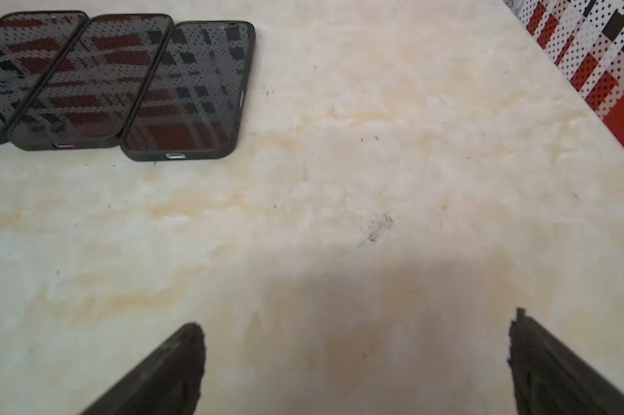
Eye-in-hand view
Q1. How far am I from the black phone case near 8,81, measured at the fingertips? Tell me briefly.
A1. Close to 0.320 meters.

